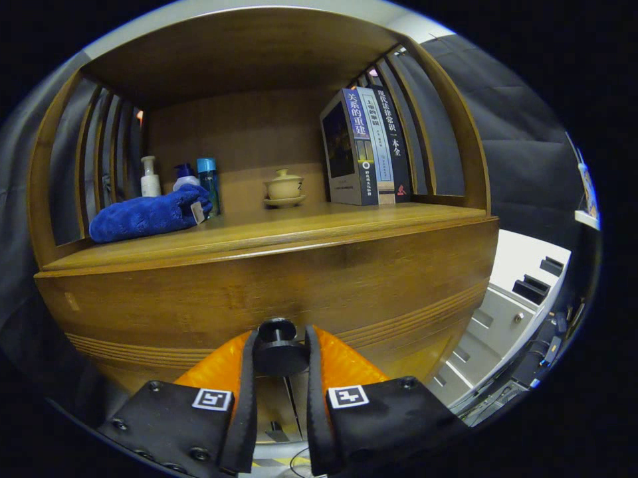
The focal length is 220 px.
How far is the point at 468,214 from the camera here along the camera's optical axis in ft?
0.695

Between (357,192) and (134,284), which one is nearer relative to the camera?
(134,284)

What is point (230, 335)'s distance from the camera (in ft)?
0.500

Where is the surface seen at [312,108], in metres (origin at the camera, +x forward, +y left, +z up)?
(0.490, -0.001, 0.406)

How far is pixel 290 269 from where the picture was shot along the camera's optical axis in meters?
0.162

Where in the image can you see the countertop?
(277,232)

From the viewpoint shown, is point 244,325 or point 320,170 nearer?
point 244,325

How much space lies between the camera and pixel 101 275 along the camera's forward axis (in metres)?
0.115

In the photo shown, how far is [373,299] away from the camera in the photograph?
18.8 centimetres

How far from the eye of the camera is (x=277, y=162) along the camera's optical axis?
49.9 centimetres

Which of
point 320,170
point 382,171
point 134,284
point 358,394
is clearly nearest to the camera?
point 358,394

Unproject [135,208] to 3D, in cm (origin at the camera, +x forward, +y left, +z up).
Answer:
(21.7, 24.6, 5.3)

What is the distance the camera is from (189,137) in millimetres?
420

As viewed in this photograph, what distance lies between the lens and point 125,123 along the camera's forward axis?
25.7 cm

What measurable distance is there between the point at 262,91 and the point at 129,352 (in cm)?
68.1

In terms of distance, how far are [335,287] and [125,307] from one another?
190mm

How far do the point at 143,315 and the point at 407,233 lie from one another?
25.2 centimetres

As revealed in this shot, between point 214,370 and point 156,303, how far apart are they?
0.098 metres
